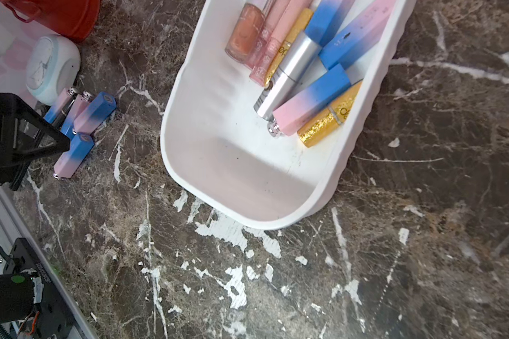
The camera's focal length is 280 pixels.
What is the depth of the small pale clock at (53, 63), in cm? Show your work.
True span: about 10.2 cm
Opposite edges: (39, 101), (64, 37)
Span in pixels = sqrt((64 - 39)^2 + (101 - 37)^2) = 69 px
Distance from the camera = focal length * true span / span in pixels = 280 * 10.2 / 69 = 41.4 cm
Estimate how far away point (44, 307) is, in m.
0.40
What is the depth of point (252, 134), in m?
0.28
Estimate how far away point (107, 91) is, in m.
0.41
